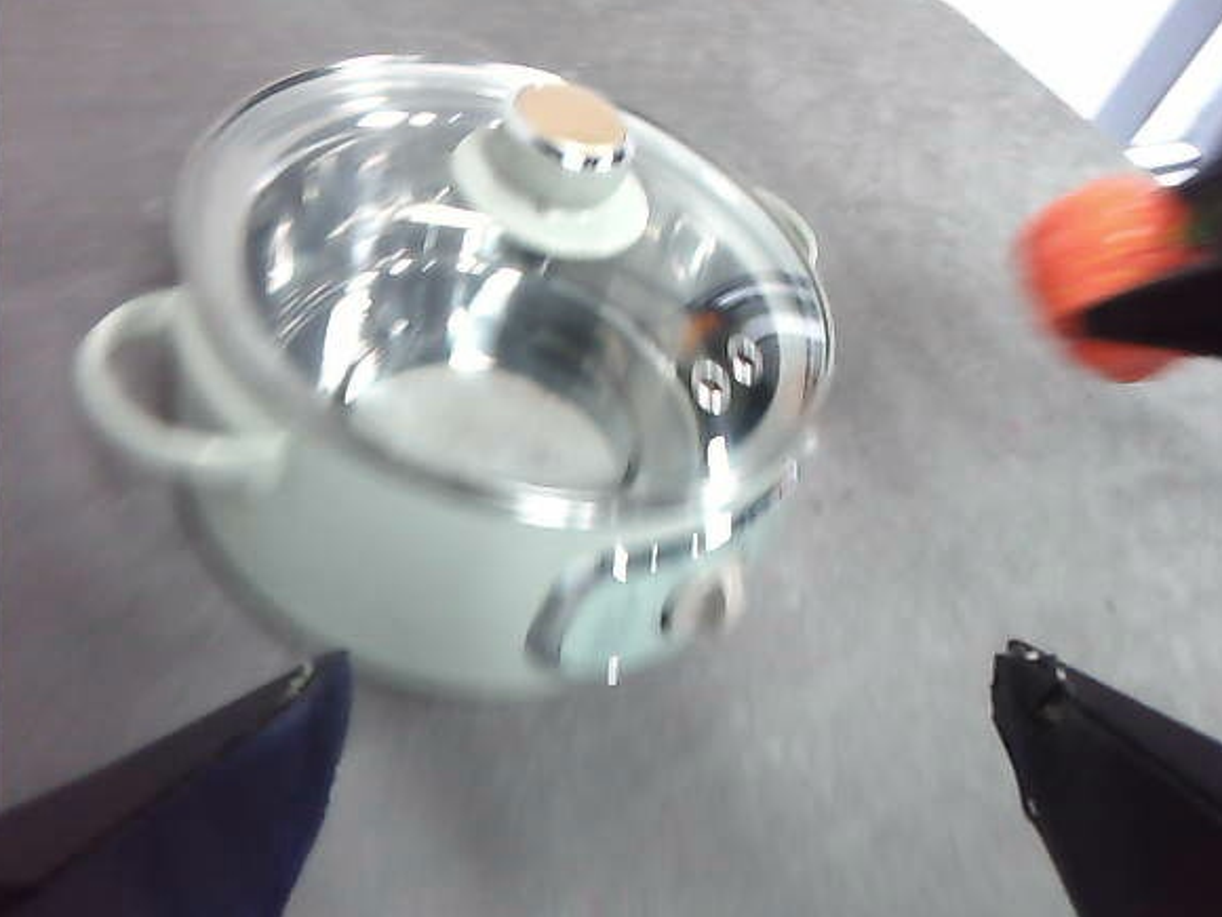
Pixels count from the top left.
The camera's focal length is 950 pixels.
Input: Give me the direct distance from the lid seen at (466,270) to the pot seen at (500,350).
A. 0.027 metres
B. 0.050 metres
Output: B
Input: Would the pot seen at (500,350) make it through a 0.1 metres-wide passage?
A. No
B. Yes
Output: A
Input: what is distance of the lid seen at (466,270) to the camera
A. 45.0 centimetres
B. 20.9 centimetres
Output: A
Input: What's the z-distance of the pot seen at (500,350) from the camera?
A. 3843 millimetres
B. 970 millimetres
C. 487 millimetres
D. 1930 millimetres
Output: C
